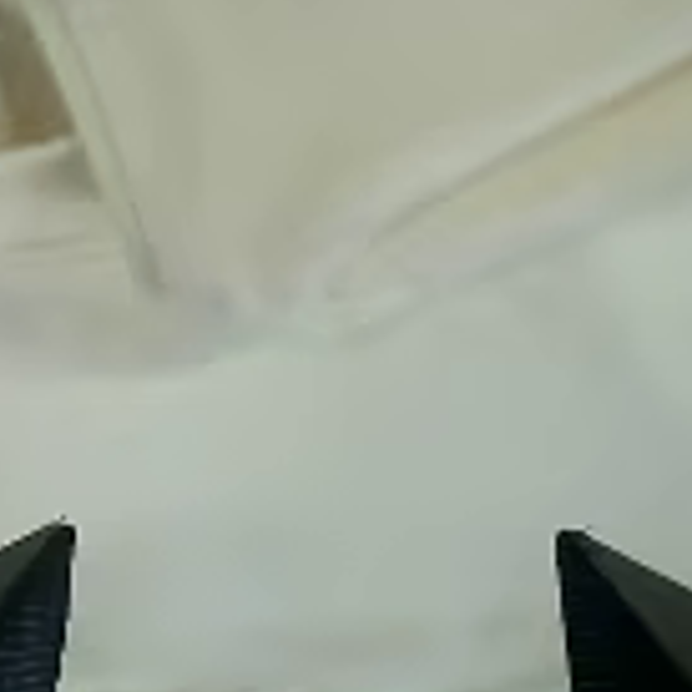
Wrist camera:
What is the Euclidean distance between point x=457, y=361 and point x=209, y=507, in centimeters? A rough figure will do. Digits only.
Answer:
6
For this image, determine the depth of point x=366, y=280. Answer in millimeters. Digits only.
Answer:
231
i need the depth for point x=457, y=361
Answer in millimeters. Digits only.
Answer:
252
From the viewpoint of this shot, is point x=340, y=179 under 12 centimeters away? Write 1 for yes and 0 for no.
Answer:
0
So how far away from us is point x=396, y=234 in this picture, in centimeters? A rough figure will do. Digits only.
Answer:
23
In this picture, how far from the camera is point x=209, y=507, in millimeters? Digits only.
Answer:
253
